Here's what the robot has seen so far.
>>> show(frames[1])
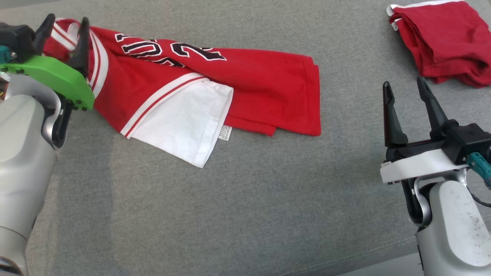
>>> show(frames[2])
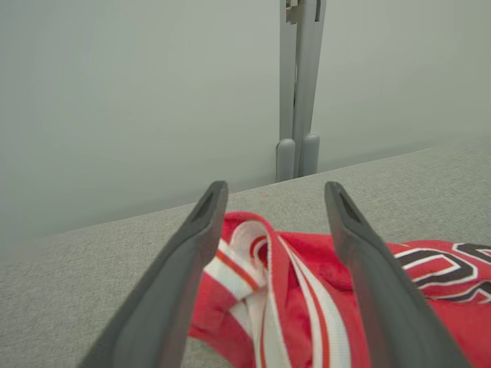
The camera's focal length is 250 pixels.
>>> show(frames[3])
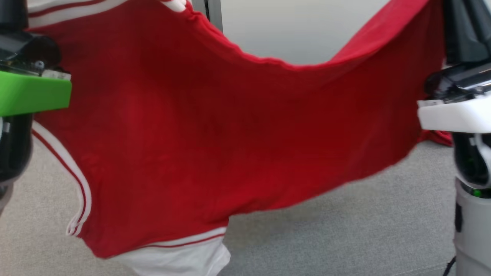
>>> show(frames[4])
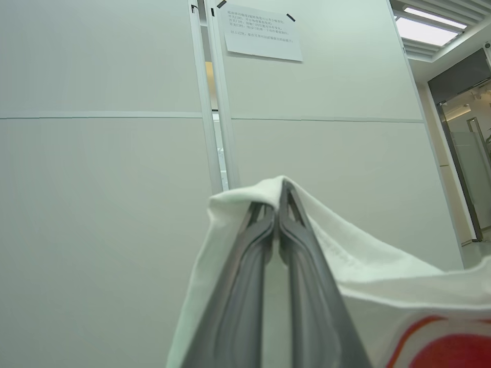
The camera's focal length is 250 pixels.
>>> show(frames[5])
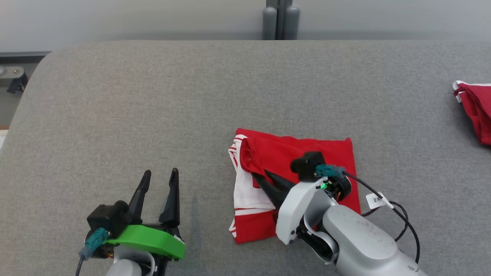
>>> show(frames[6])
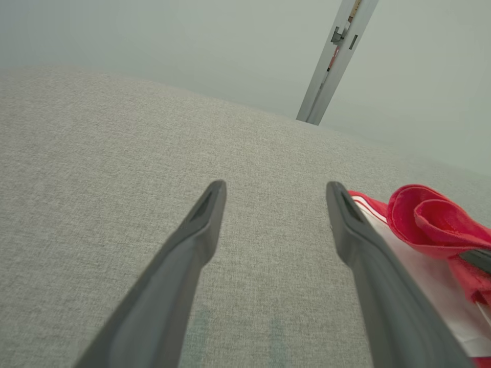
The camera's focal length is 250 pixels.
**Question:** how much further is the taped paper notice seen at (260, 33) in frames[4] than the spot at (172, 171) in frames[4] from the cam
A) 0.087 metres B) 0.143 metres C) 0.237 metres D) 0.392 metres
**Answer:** B) 0.143 metres

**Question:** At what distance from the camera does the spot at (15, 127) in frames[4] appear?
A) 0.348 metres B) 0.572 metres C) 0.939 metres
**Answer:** B) 0.572 metres

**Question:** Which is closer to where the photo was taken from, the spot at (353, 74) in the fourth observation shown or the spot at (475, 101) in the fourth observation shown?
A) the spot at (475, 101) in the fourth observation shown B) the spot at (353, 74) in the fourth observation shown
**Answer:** B) the spot at (353, 74) in the fourth observation shown

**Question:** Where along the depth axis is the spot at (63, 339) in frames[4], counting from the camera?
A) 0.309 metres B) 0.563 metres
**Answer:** B) 0.563 metres

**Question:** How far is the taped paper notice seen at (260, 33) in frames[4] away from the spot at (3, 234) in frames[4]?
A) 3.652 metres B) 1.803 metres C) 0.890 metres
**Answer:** C) 0.890 metres

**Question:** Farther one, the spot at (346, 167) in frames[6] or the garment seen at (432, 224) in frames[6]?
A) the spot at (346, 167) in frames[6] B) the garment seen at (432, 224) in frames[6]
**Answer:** A) the spot at (346, 167) in frames[6]

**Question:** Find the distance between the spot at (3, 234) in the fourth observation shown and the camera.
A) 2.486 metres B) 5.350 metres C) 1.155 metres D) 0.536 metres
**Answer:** D) 0.536 metres

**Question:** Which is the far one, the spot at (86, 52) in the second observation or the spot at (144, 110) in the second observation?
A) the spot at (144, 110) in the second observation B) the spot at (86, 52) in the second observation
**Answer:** A) the spot at (144, 110) in the second observation

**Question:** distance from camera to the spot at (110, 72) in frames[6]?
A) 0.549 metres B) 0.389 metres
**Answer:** B) 0.389 metres

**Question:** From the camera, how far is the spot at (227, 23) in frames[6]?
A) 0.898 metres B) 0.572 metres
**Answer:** B) 0.572 metres

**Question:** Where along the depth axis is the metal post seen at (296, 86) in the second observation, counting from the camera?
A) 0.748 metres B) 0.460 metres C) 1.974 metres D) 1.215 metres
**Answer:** B) 0.460 metres

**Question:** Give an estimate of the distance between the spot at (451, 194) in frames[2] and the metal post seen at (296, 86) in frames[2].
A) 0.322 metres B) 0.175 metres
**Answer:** A) 0.322 metres

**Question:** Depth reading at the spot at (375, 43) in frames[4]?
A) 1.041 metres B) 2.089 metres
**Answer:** A) 1.041 metres

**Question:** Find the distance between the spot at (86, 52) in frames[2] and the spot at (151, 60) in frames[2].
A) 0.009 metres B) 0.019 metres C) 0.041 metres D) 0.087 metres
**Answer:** D) 0.087 metres

